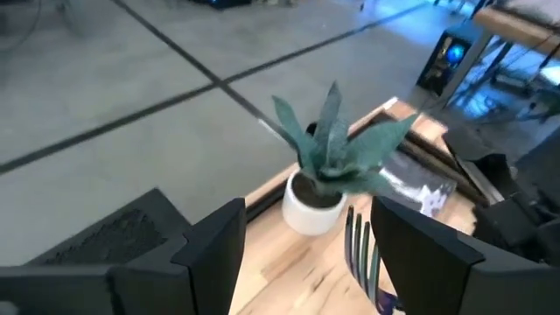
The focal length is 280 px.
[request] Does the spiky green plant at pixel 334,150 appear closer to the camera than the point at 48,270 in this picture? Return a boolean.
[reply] false
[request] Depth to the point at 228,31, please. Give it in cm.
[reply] roughly 292.4 centimetres
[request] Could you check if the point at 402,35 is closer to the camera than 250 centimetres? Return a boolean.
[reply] false
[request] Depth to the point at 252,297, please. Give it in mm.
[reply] roughly 407 millimetres
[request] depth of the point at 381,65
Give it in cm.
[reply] roughly 284.2 centimetres
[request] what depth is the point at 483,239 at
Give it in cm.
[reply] roughly 15.9 centimetres
